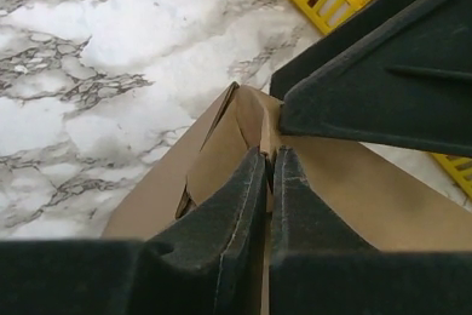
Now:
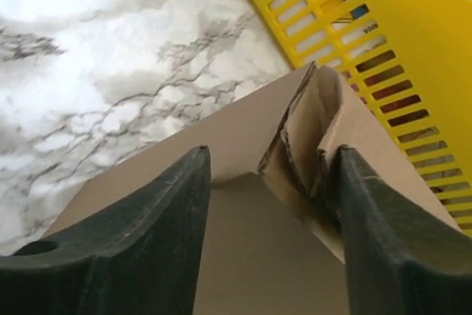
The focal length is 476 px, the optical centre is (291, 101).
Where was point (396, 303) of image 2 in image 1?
on the gripper
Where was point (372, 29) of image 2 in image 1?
hidden
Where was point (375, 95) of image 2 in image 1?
hidden
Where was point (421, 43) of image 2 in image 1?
hidden
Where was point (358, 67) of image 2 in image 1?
hidden
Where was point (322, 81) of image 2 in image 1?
moved
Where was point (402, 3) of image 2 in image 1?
out of view
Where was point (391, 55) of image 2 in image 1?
hidden
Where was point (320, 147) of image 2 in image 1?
moved
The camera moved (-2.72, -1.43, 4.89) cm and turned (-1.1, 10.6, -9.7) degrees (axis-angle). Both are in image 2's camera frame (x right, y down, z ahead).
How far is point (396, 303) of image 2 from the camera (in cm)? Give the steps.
In image 1: it moves with the camera, so can't triangulate
Depth by eye: about 6.5 cm
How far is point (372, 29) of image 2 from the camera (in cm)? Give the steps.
In image 1: hidden, so can't triangulate
Depth by eye: about 40.4 cm
